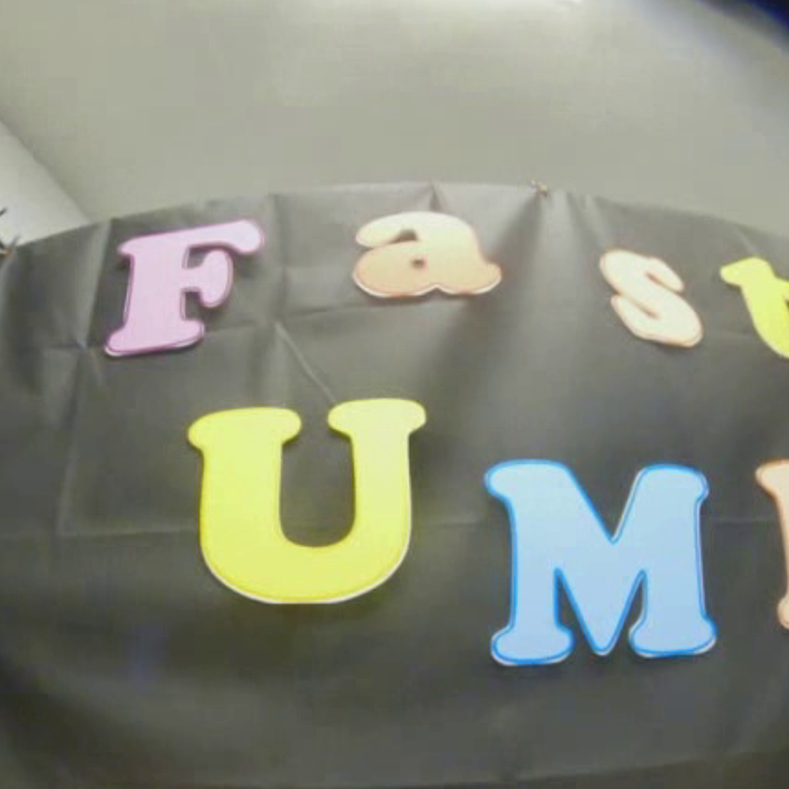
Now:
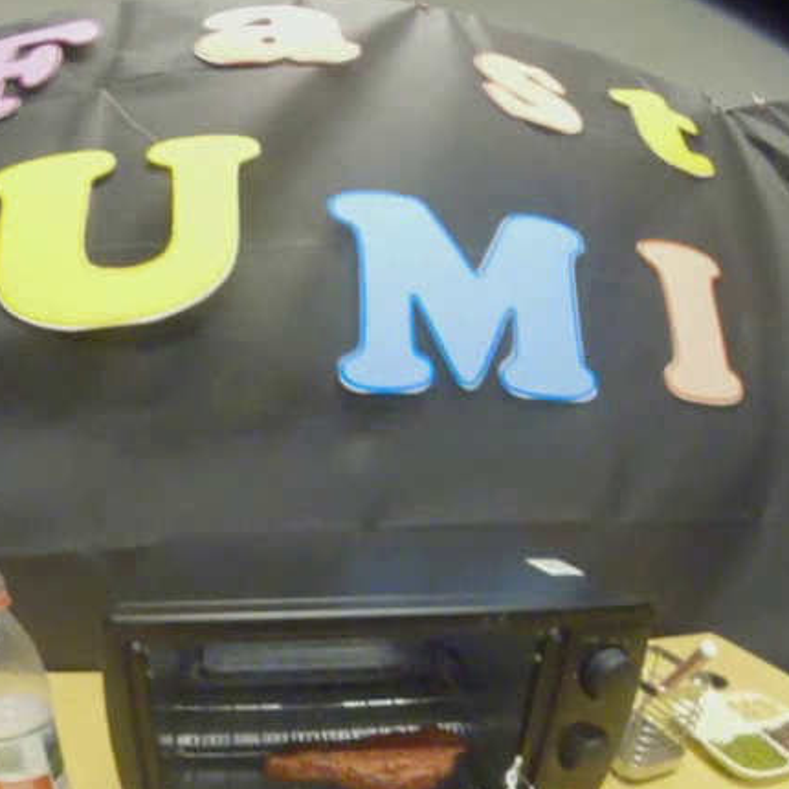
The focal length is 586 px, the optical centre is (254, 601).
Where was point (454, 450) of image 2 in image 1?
[586, 708]
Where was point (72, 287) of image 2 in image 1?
[272, 561]
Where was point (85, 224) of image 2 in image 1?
[278, 492]
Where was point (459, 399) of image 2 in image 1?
[593, 663]
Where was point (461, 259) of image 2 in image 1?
[599, 525]
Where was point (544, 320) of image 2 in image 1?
[670, 576]
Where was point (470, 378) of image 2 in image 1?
[603, 645]
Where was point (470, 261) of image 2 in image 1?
[607, 526]
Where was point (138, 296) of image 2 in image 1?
[329, 576]
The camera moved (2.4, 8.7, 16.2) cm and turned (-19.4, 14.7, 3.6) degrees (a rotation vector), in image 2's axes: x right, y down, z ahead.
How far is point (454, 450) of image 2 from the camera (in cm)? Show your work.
Same point in image 1: (586, 708)
Lens distortion: too large to triangulate
Depth by eye: about 66.6 cm
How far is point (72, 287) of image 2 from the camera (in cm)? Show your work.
Same point in image 1: (272, 561)
Lens distortion: too large to triangulate
Depth by eye: about 58.7 cm
